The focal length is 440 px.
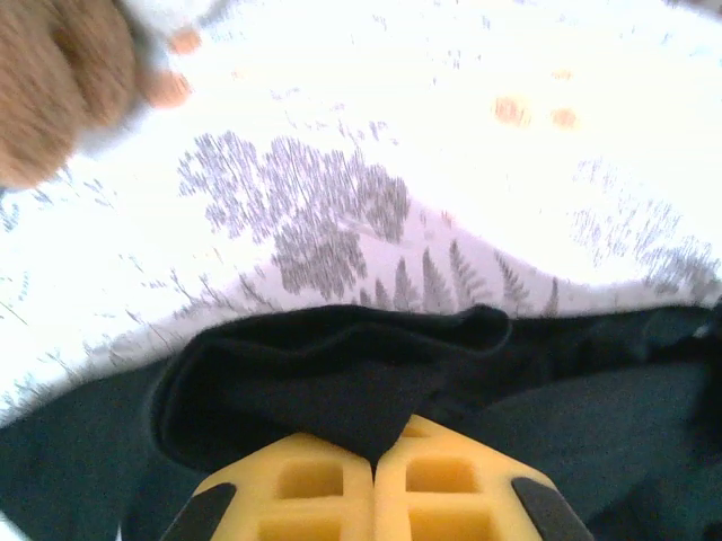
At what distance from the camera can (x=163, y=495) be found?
23.0 centimetres

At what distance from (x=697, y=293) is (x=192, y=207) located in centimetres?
34.6

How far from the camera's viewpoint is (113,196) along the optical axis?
0.28 metres

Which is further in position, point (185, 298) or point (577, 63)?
point (577, 63)

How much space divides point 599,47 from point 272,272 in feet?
0.99

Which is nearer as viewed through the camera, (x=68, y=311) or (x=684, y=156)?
(x=68, y=311)

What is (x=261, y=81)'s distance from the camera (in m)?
0.30

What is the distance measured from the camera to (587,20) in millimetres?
340

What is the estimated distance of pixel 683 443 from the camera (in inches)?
10.22

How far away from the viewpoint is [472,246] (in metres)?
0.29

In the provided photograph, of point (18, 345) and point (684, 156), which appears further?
point (684, 156)

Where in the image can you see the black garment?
(337, 384)

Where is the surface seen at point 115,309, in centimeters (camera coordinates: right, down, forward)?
(-15.1, 2.3, 26.4)

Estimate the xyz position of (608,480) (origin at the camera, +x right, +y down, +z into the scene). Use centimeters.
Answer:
(13.8, 11.9, 24.7)

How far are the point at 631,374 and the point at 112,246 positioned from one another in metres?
0.33

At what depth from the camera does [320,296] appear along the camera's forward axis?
27.7cm

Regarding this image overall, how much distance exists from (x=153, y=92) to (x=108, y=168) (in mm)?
60

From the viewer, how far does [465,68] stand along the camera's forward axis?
321 millimetres
